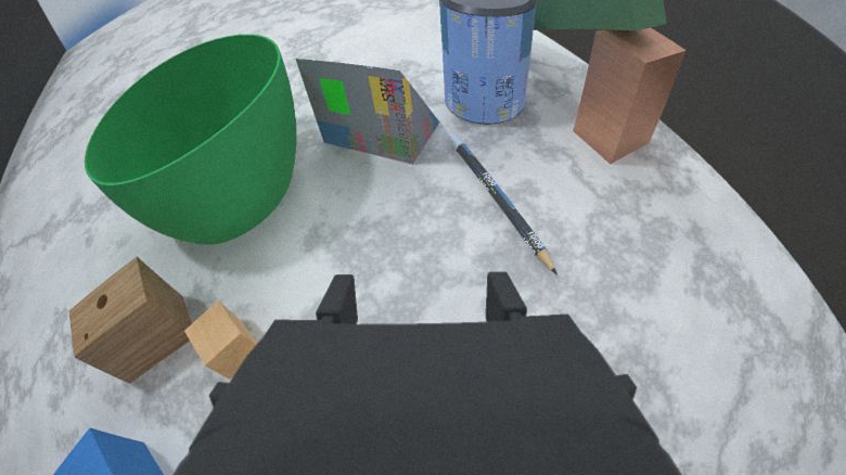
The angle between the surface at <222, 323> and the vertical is 90 degrees.
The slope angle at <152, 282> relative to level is 90 degrees.
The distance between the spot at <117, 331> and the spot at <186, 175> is 107 mm.
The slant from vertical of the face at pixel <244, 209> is 17 degrees.
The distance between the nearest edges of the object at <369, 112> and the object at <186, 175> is 9 mm.
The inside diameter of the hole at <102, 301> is 11 mm.
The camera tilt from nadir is 34 degrees.
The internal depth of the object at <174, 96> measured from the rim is 99 mm.
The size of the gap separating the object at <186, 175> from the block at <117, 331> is 26 mm.
